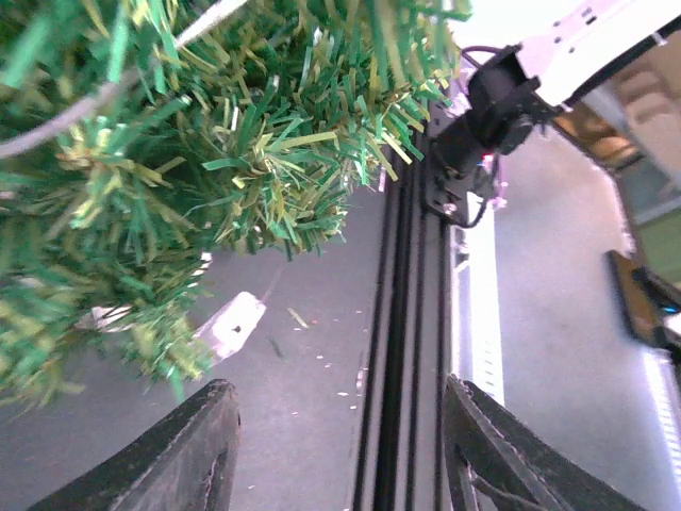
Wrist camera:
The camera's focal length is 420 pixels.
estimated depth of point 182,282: 13.2 cm
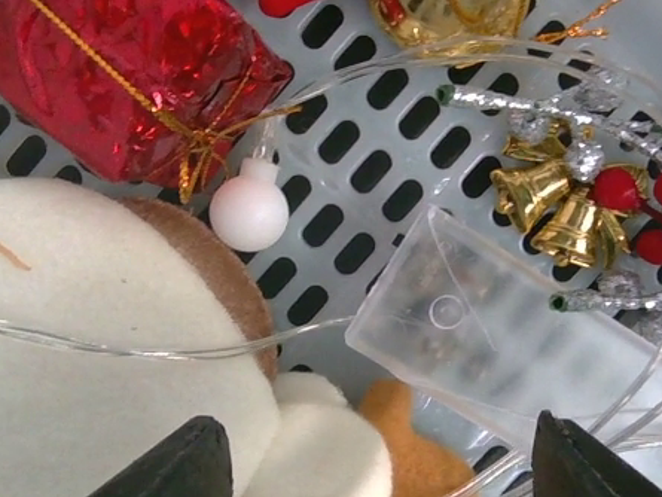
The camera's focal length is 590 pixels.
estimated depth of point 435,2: 11.0 cm
